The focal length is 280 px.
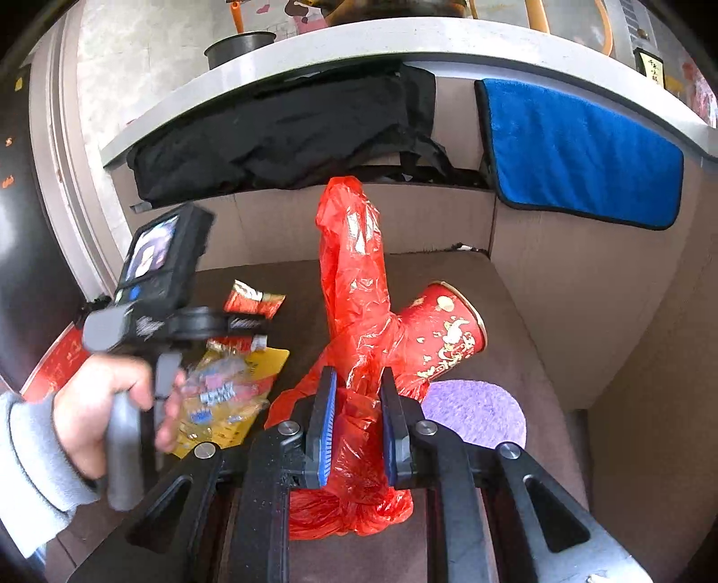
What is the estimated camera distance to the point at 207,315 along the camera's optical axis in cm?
14.6

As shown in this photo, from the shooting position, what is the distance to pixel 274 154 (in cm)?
35.5

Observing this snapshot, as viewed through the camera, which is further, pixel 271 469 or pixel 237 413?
pixel 237 413

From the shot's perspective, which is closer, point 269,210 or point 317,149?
point 317,149

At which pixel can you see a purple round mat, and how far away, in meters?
(475, 411), 0.153 meters

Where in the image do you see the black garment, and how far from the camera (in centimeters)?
(287,134), 33.2 centimeters

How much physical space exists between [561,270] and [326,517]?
16.47 inches

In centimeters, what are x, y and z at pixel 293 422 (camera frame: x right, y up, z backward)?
(-1.9, -3.6, -7.9)

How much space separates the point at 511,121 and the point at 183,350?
0.382 m

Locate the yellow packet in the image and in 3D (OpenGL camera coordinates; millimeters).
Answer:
[251, 381], at (-94, -69, -231)

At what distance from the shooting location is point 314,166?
0.357 meters

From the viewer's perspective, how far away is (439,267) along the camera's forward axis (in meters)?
0.346

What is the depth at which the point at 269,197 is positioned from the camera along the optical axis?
0.430 metres

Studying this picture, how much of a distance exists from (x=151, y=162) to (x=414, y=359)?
645 mm

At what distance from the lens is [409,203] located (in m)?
0.368

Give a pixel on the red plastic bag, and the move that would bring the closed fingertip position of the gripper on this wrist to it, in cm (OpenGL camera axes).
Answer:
(354, 287), offset (-0.2, 4.5, -0.6)

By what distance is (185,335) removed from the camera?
13.4 cm

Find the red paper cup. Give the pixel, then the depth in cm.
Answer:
(444, 332), 17.9 cm

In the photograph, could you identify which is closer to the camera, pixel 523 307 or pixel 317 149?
pixel 317 149

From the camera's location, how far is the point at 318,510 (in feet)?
0.294

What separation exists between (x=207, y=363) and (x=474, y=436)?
0.248 m

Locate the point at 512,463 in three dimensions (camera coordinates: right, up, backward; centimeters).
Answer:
(4.1, -4.2, -5.6)

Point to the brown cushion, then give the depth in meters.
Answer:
(507, 305), 0.279 meters
